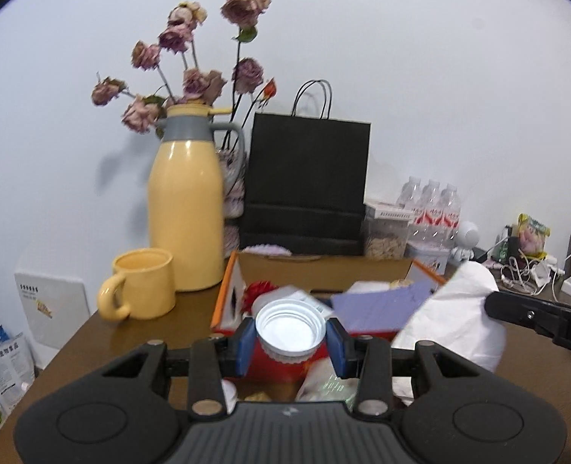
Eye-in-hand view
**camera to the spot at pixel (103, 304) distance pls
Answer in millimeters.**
296 millimeters

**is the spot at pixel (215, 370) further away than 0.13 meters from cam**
No

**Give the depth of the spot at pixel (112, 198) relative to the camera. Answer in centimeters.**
68.5 centimeters

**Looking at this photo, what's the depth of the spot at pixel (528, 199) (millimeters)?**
706 millimeters

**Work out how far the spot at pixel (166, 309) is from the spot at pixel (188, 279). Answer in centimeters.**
7.7 centimeters

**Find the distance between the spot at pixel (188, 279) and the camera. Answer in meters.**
0.443 meters

